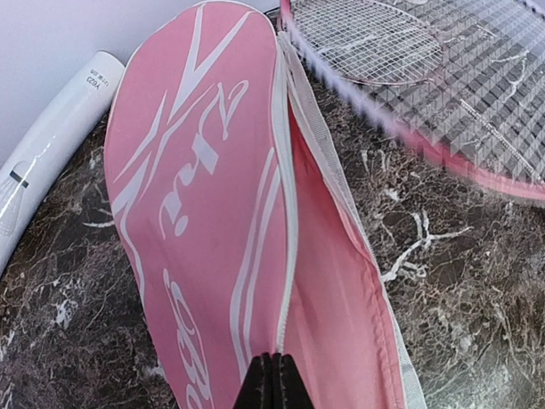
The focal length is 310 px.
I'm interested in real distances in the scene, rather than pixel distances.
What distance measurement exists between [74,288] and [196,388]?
0.517 feet

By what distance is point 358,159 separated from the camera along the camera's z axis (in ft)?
0.88

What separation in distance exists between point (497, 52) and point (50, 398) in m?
0.68

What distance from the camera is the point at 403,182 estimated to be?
25.1 centimetres

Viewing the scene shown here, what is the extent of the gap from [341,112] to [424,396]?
0.26 meters

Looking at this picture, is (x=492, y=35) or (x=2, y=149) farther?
(x=492, y=35)

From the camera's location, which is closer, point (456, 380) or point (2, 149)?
point (456, 380)

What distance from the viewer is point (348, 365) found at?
7.24 inches

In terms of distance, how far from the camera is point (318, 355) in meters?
0.19

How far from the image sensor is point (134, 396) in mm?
195

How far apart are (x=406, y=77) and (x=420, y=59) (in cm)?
4.9

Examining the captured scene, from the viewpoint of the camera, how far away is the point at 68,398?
19.4 cm

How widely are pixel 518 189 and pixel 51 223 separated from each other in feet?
1.61

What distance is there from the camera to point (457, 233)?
0.735ft

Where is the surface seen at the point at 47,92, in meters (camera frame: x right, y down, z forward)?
(-0.300, -0.151, 0.313)

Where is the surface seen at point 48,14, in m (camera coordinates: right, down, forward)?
(-0.264, -0.225, 0.244)

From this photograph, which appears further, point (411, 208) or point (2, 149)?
point (2, 149)

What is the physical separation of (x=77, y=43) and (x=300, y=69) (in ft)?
0.94

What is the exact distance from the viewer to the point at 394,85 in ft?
1.00

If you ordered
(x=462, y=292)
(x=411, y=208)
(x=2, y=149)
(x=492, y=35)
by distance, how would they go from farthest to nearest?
(x=492, y=35) → (x=2, y=149) → (x=411, y=208) → (x=462, y=292)

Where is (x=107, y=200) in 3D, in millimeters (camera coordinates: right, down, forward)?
(-168, -4, 281)

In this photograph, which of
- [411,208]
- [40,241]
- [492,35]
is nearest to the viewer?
[411,208]

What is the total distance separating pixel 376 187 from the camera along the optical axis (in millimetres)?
252
